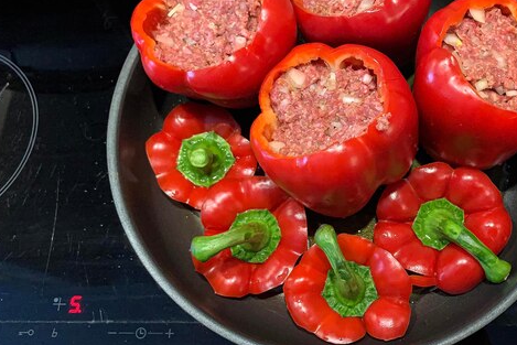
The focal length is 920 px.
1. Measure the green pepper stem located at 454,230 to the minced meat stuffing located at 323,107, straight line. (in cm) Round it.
10 centimetres
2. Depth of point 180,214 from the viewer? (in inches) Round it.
22 inches
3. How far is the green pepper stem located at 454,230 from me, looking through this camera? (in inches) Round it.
20 inches
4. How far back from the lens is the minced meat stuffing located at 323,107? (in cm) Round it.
51 centimetres
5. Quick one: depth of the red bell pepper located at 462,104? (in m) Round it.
0.51 metres
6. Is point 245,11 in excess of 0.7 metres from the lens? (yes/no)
no
